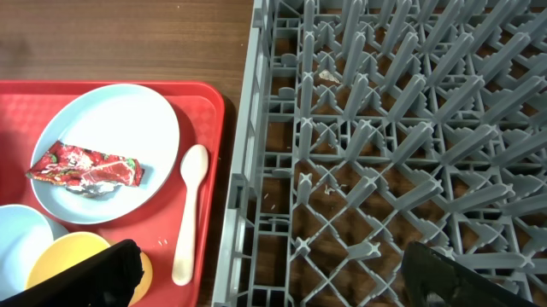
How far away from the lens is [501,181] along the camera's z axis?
290 millimetres

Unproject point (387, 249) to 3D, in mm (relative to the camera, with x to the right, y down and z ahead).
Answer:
(121, 101, 286)

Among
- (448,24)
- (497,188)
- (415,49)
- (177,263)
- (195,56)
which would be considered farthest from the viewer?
(195,56)

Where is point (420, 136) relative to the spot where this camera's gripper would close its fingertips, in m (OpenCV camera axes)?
(0.134, -0.049, 0.152)

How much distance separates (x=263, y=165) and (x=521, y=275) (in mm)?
271

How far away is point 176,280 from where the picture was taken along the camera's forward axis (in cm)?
28.1

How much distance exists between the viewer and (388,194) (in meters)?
0.29

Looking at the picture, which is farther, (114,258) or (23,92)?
(23,92)

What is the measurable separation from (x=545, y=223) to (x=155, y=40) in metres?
0.54

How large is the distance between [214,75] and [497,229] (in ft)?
1.23

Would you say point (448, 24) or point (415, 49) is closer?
point (448, 24)

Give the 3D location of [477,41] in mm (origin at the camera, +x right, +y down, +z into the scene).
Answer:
(250, -135, 332)

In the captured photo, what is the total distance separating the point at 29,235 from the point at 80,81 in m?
0.21

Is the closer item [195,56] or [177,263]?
[177,263]

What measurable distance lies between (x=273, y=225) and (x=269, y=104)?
0.15m

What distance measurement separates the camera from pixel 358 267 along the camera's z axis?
280mm

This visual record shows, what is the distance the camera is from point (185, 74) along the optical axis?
39.9 cm

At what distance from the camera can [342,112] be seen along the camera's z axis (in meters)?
0.34

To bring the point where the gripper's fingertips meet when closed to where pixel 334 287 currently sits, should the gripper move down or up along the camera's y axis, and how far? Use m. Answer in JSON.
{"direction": "down", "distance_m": 0.090}

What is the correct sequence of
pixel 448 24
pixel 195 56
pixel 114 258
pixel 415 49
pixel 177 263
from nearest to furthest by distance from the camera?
1. pixel 114 258
2. pixel 177 263
3. pixel 448 24
4. pixel 415 49
5. pixel 195 56

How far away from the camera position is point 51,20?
0.47 meters

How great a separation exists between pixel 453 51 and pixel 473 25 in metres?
0.14

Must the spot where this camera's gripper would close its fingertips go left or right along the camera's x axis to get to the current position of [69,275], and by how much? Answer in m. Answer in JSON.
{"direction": "left", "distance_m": 0.048}

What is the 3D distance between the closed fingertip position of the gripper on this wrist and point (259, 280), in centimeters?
21.3

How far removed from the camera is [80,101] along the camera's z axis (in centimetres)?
36.3

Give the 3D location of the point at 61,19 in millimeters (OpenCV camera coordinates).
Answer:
(-354, -227, 465)

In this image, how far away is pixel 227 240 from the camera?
0.21 meters
